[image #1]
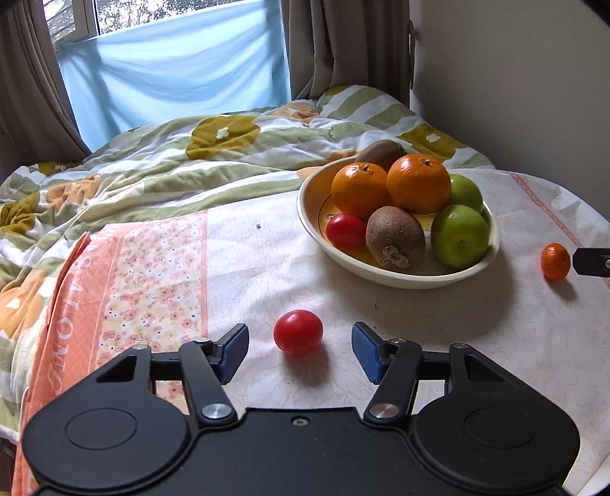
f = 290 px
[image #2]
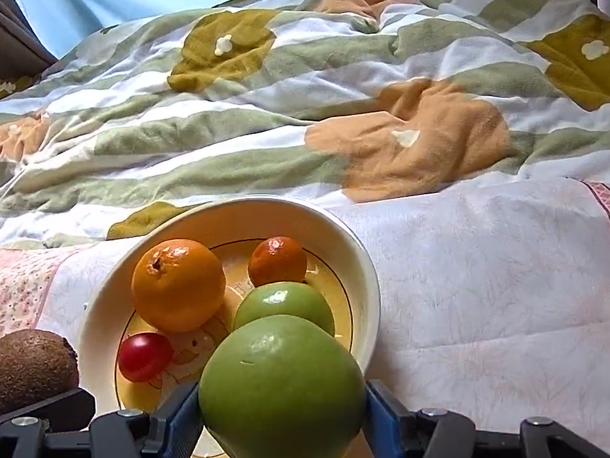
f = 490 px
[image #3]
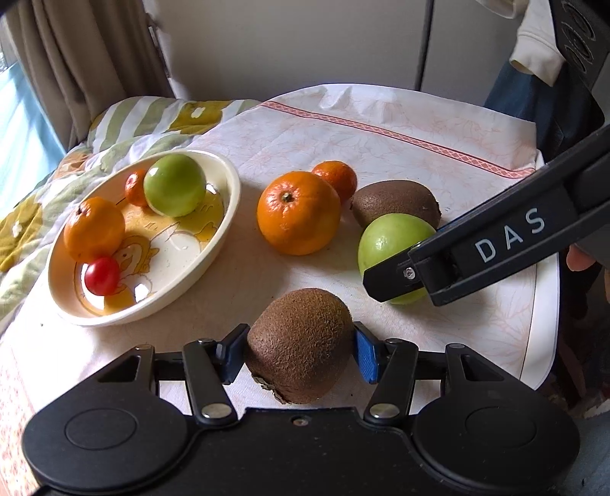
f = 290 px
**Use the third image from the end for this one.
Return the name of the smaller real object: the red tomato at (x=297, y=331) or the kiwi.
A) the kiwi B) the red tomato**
B) the red tomato

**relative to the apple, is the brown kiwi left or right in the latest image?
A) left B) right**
A) left

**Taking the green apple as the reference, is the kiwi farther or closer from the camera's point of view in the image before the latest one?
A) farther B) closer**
A) farther

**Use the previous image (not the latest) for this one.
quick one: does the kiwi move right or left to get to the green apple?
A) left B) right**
B) right

